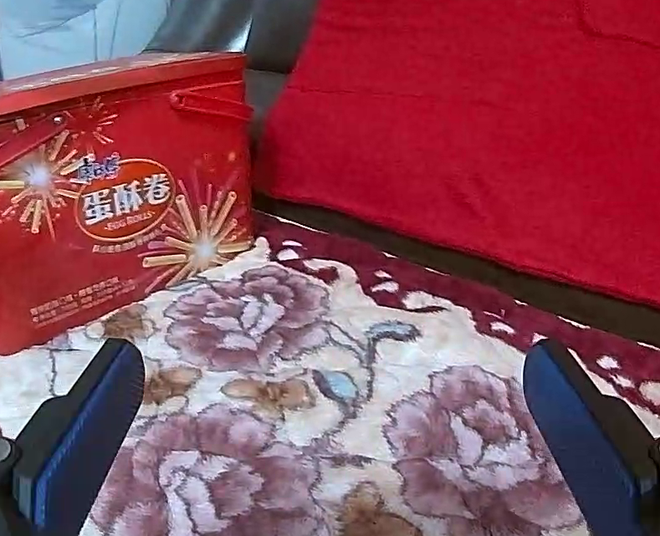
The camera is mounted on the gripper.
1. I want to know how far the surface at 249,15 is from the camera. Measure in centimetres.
~73.0 cm
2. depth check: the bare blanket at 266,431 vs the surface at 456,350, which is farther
The surface at 456,350
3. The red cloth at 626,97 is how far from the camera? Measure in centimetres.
~38.7 cm
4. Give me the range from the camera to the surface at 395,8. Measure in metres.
~0.515 m
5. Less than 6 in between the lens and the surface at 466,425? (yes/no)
No
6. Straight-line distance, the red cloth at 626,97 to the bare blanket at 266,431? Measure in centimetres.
~40.2 cm
